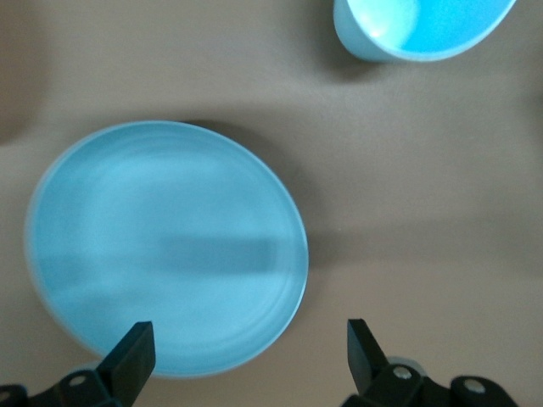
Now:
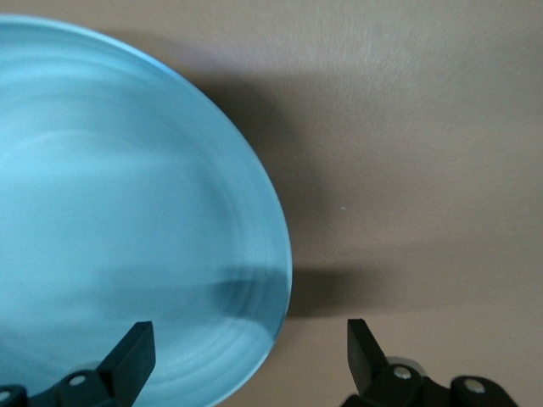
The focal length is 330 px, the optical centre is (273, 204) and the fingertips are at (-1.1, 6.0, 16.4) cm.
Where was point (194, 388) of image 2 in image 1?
[236, 349]
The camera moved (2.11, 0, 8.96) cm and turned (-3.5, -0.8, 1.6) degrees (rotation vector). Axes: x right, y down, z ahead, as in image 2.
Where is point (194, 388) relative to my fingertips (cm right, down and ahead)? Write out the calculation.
Same point in image 1: (236, 349)
Lens distortion: small
Without the rotation = (236, 349) rotated by (3.5, 0.8, -1.6) degrees = (245, 326)
Disparity in y = 326 − 388 = -62 px
Pixels from centre = 326 − 204 = 122 px
Depth = (focal length × move down − pixels from centre × move ahead) / disparity = (330 × 0 − 122 × 8.96) / (-62) = (0 − 1093.12) / (-62) = -1093.12 / (-62) = 17.6 cm
Right of the camera = (x − centre x) × depth / focal length = (194 − 273) × 17.6 / 330 = -4.2 cm
Down from the camera = (y − centre y) × depth / focal length = (388 − 204) × 17.6 / 330 = 9.8 cm
From the fingertips = (right, down, depth) − fingertips = (-4.2, 9.8, 17.6) − (-1.1, 6.0, 16.4) = (-3.1, 3.8, 1.2) cm
Between the fingers? no
